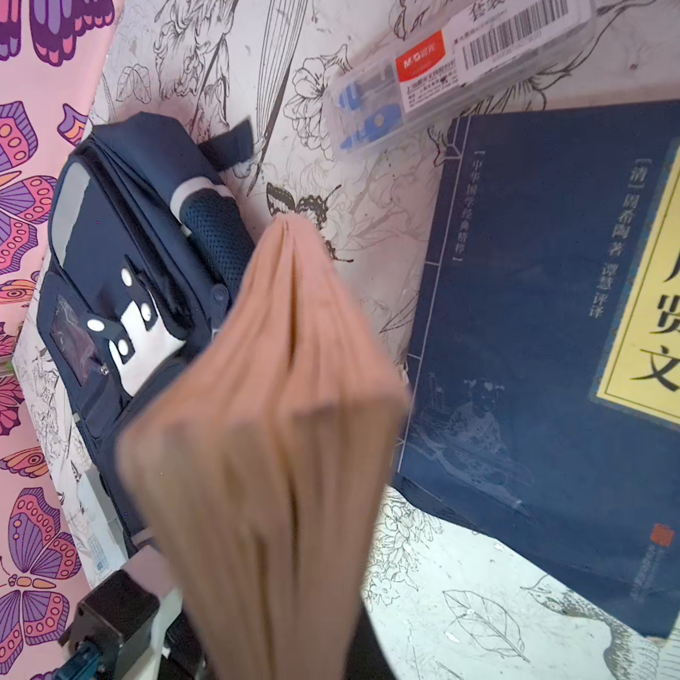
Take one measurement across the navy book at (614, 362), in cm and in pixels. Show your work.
Real size ≈ 18.4 cm
Opposite edges: (572, 587), (663, 102)
Size in pixels = sqrt((663 - 572)^2 + (587 - 102)^2) = 493 px
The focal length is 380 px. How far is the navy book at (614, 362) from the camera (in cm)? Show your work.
Distance = focal length * real size / size in pixels = 380 * 18.4 / 493 = 14.2 cm
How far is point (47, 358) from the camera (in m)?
0.654
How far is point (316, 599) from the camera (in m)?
0.063
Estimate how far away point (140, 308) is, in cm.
31.1
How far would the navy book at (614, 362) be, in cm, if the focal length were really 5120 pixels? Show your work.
Distance = focal length * real size / size in pixels = 5120 * 18.4 / 493 = 191.1 cm
